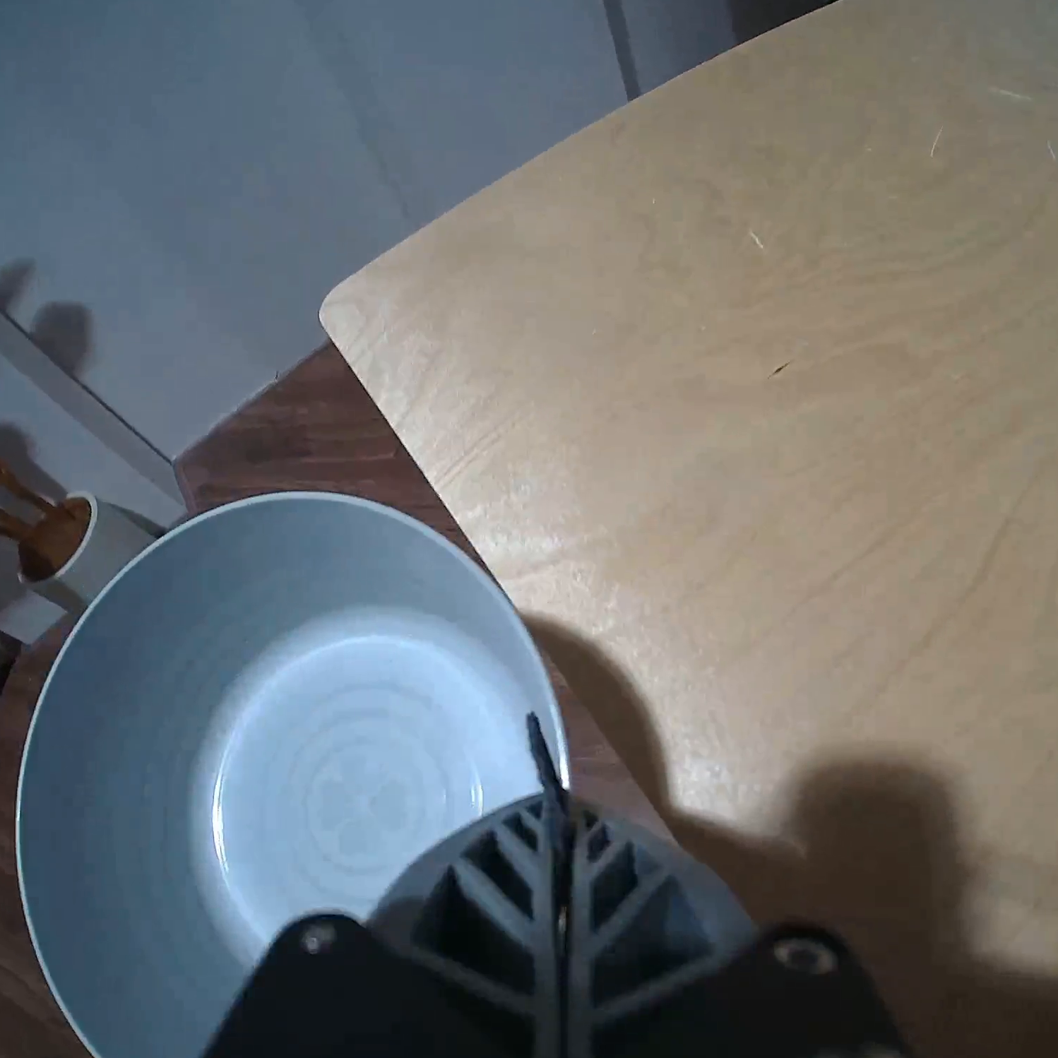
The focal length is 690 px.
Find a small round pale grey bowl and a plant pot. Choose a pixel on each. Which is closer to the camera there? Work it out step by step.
Small round pale grey bowl: at (296, 694), depth ≈ 16.9 cm
Plant pot: at (70, 558), depth ≈ 116.2 cm
Comparison: 16.9 < 116.2
Closer: small round pale grey bowl
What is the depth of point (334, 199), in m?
1.365
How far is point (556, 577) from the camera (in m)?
0.212
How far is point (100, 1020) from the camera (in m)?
0.118
